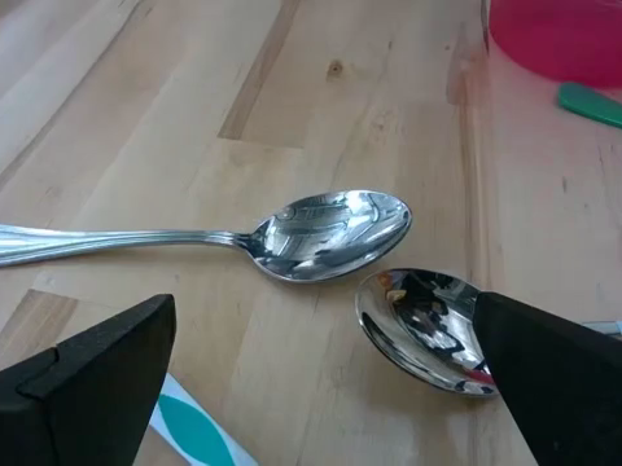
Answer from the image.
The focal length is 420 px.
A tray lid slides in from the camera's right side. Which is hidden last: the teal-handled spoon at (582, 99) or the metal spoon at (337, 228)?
the metal spoon
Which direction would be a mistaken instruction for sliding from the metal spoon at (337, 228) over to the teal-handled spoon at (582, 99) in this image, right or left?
left
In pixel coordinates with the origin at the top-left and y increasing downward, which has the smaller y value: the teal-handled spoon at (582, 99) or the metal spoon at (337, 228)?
the teal-handled spoon
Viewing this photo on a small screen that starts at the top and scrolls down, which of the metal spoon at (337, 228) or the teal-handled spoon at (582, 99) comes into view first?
the teal-handled spoon
